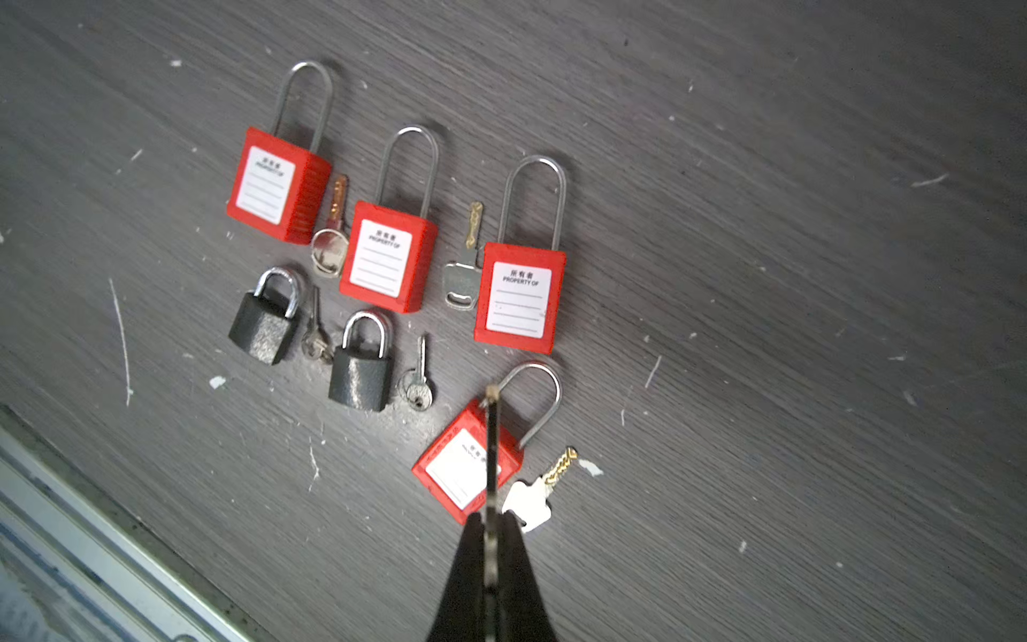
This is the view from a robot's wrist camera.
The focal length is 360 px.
- In a Cartesian frame with y pointing up over the image, would subtracting the y of the red plastic padlock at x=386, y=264 from the y of the shackle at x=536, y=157 give a negative or positive number?
- Positive
- With a dark bar growing down from the image's top, would the shackle stay uncovered longer than the red plastic padlock?
- No
